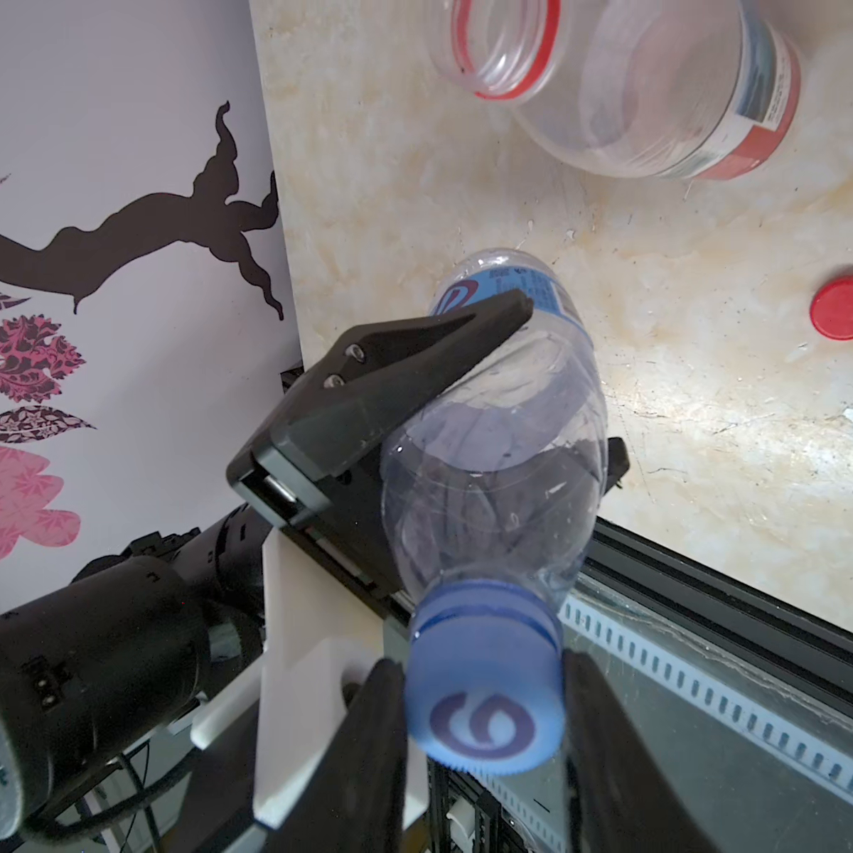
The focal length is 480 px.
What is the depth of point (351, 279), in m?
0.539
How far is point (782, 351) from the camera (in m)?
0.288
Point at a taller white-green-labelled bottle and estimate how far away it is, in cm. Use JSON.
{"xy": [642, 87], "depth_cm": 14.8}
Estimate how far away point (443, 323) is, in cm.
16.2
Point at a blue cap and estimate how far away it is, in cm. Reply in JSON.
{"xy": [485, 664], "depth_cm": 8.4}
